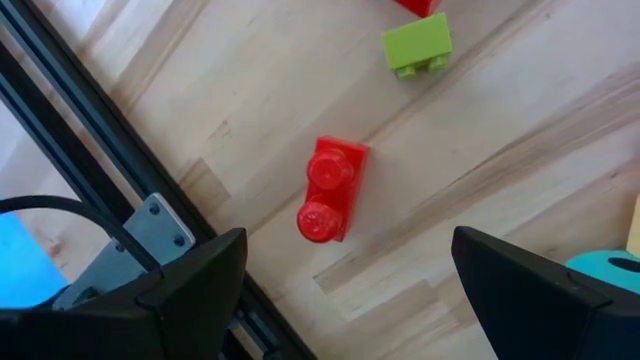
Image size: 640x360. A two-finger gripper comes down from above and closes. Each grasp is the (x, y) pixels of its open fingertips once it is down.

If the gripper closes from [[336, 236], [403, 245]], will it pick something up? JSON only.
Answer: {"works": false, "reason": "finger_hits_object"}

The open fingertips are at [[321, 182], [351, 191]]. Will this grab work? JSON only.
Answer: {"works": false, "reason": "too_narrow"}

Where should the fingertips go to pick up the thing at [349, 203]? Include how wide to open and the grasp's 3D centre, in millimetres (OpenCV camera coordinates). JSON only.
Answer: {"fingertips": [[300, 176], [373, 197]], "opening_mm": 50, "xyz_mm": [9, 3, 214]}

